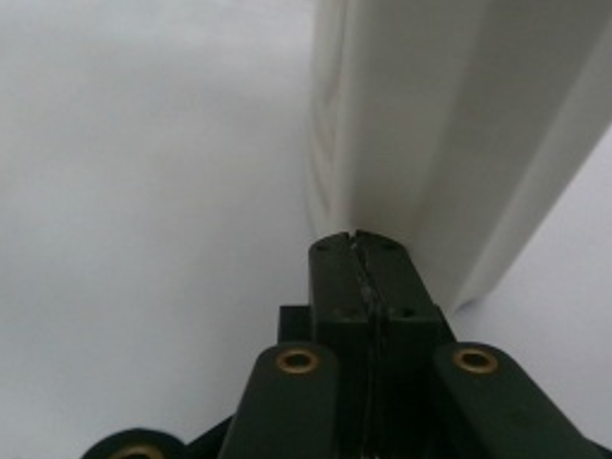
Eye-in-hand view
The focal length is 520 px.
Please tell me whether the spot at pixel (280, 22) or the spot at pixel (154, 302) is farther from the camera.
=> It's the spot at pixel (280, 22).
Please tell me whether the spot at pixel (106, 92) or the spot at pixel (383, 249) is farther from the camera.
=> It's the spot at pixel (106, 92).
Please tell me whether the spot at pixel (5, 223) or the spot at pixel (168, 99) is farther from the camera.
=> It's the spot at pixel (168, 99).
